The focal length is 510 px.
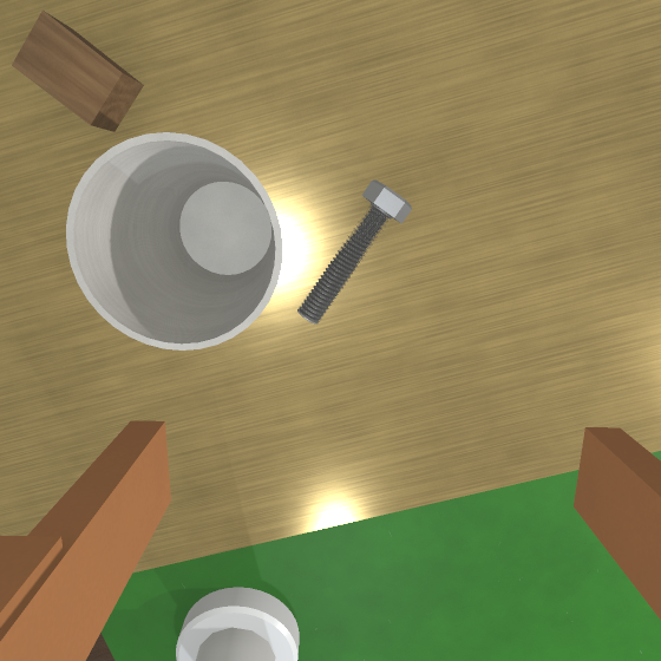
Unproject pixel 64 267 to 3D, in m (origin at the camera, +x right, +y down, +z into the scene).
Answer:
(-0.166, -0.039, 0.321)

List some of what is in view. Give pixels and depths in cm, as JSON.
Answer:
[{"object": "block", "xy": [77, 73], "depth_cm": 26.3}, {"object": "cup", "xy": [174, 241], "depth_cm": 30.2}, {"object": "bolt", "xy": [354, 249], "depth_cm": 29.8}]

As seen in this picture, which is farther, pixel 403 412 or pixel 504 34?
pixel 403 412

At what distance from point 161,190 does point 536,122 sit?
216 mm

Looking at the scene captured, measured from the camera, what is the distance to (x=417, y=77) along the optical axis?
0.960 feet

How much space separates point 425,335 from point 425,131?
0.407 ft

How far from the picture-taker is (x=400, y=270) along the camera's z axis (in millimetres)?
322

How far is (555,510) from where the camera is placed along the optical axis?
1.205 feet

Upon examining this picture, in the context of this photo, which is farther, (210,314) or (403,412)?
(403,412)

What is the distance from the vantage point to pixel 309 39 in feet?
0.944

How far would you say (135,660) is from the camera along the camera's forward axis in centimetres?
40.2

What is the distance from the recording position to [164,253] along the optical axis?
287 mm

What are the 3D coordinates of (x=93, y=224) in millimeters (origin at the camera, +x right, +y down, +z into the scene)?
(-102, -45, 221)

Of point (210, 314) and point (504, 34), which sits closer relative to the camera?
point (210, 314)

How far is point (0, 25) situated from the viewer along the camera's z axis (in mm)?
286

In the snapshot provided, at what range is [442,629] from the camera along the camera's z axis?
395 mm

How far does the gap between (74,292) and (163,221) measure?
0.086 m

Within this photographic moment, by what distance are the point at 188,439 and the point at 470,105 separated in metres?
0.277
